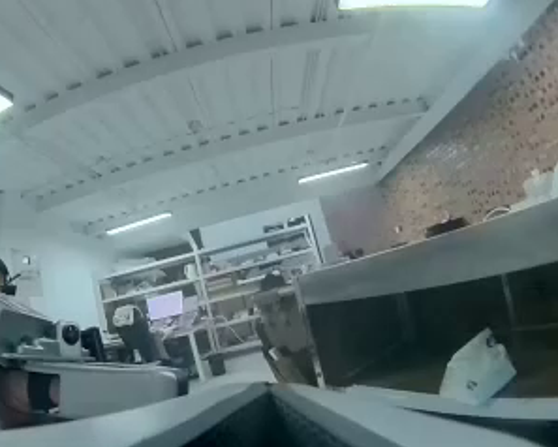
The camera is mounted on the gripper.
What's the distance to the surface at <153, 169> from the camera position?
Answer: 126.9 inches
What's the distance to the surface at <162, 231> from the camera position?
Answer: 163.8 inches
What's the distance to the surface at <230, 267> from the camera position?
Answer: 156.3 inches
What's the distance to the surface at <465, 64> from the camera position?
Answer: 96.2 inches
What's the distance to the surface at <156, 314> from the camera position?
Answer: 146.7 inches
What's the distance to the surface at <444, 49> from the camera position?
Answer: 93.9 inches
